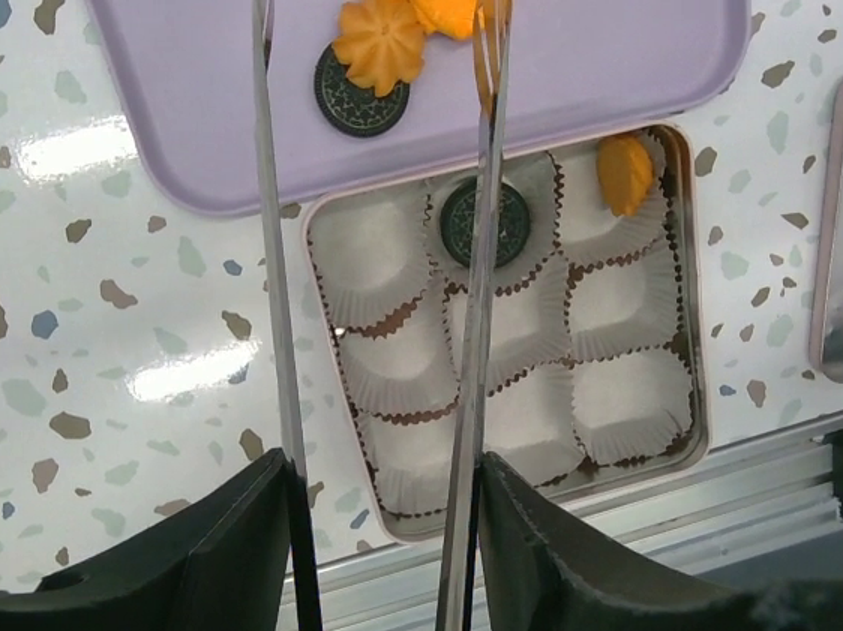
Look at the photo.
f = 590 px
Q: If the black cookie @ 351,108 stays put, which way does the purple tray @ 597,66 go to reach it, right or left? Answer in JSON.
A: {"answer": "left"}
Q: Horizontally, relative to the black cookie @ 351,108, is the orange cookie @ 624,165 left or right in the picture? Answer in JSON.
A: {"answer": "right"}
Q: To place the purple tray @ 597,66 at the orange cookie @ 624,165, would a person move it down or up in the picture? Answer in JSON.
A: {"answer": "down"}
